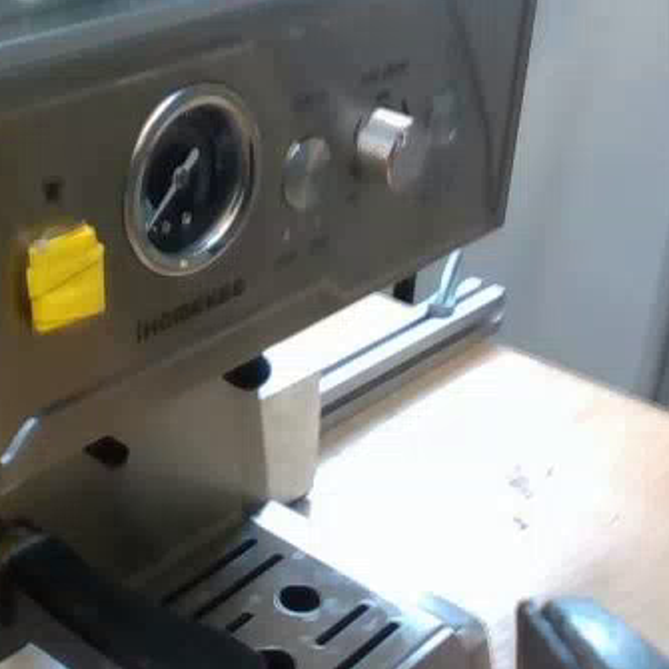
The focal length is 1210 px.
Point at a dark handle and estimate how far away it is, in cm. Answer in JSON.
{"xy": [120, 630], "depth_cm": 27.8}
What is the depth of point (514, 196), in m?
1.454
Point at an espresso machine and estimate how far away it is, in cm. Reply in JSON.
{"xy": [170, 178], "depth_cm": 28.6}
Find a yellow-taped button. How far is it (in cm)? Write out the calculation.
Location: (64, 278)
Opposite edges: (58, 230), (73, 324)
Size in the image = √((73 − 58)² + (324 − 230)²) = 95 px
True size ≈ 2.1 cm
Depth = focal length × true size ÷ size in the image = 1210 × 2.1 ÷ 95 = 26.7 cm
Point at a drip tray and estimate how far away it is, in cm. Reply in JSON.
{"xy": [340, 620], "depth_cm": 49.6}
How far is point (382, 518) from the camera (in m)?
0.651
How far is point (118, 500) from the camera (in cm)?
48.1
